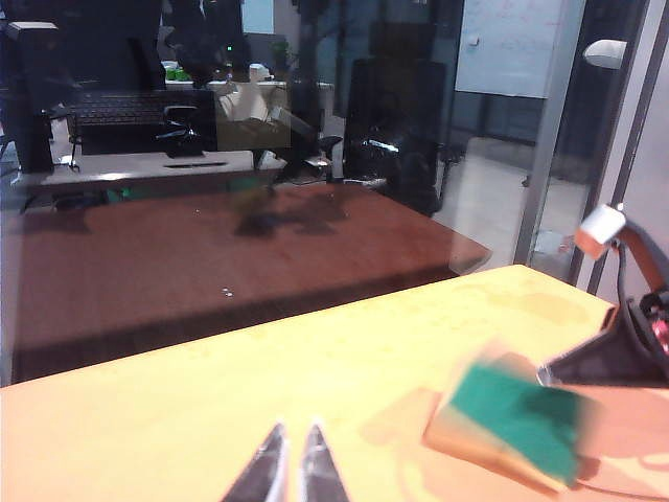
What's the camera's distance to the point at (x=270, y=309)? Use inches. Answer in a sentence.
The estimated depth of the point at (x=270, y=309) from the camera is 23.6 in.
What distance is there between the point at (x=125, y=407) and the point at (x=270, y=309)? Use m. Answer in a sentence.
The direct distance between the point at (x=125, y=407) and the point at (x=270, y=309) works out to 0.219 m.
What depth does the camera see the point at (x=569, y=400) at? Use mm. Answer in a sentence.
The point at (x=569, y=400) has a depth from the camera of 355 mm.
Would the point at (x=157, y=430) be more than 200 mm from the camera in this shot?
yes
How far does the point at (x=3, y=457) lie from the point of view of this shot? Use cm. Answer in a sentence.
The point at (x=3, y=457) has a depth from the camera of 35.6 cm.
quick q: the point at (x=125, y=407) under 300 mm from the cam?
no
